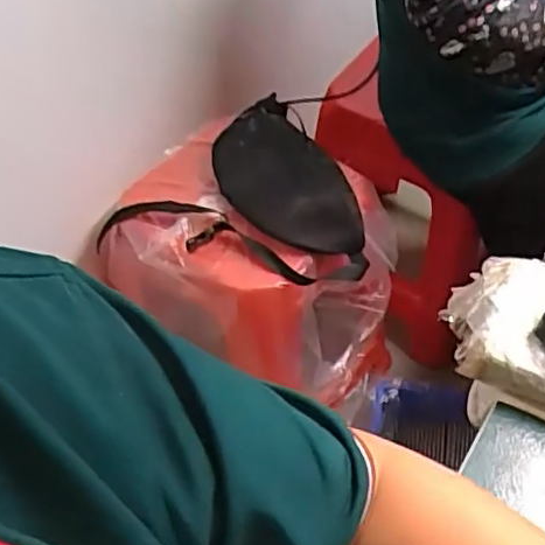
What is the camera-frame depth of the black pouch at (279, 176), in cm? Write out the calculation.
Edges: (235, 117), (350, 258)
True size across the view ≈ 24.6 cm
Size in pixels = √((350 - 235)² + (258 - 117)²) = 182 px
Focal length ≈ 710 px
Distance from the camera = focal length × true size / size in pixels = 710 × 24.6 / 182 = 96.0 cm
